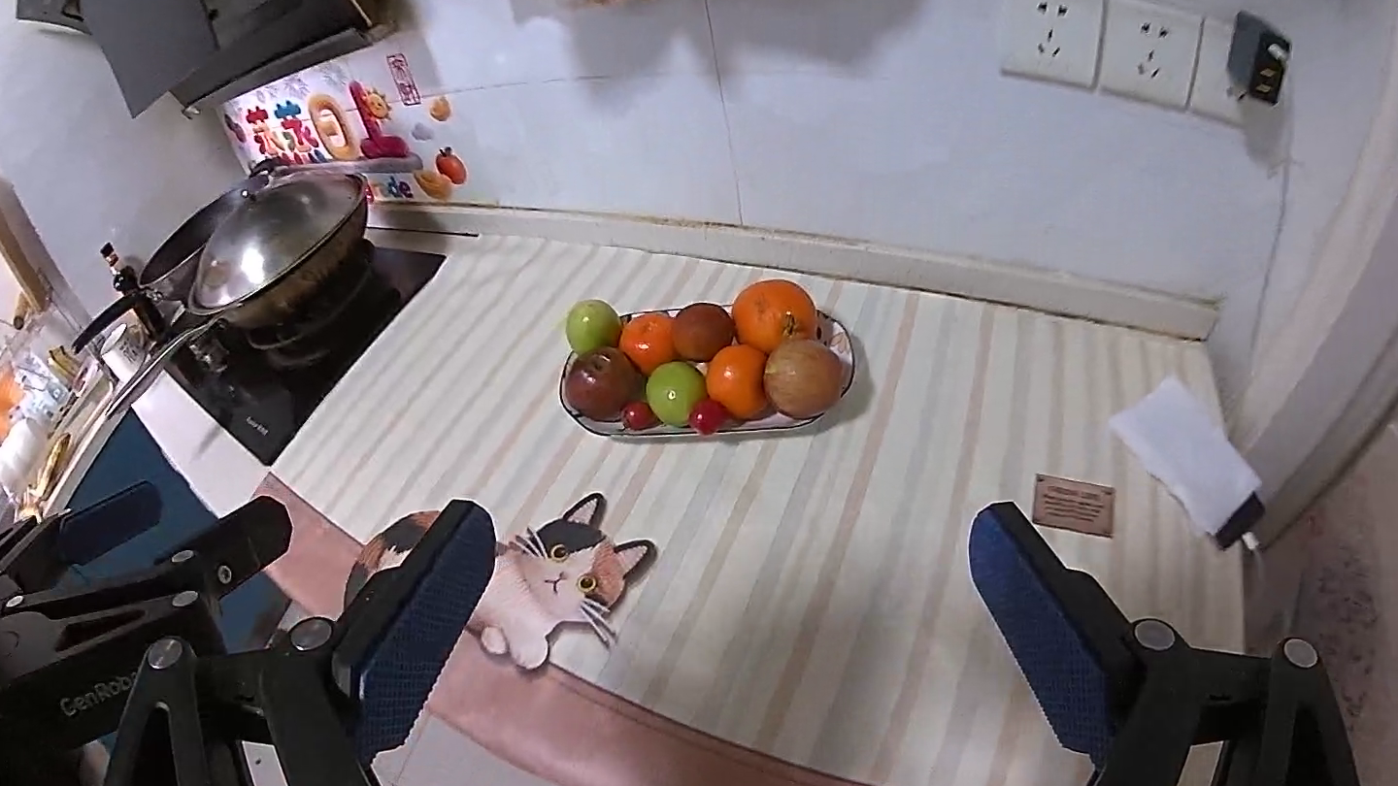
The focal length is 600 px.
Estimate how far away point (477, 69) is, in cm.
63.5
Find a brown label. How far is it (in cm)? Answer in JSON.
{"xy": [1065, 504], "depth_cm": 42.3}
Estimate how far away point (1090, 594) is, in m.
0.078
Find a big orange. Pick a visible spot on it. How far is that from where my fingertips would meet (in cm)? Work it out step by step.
Where the fingertips would meet: at (735, 503), depth ≈ 12.9 cm
Big orange: at (774, 311), depth ≈ 51.6 cm
Ahead = object depth − fingertip depth = 51.6 − 12.9 = 38.7 cm
Right of the fingertips ≈ 3.6 cm
Down from the fingertips ≈ -5.9 cm
Straight-line distance = √(ahead² + right² + down²) = √(38.7² + 3.6² + (-5.9)²) = 39.3 cm
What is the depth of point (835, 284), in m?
0.651
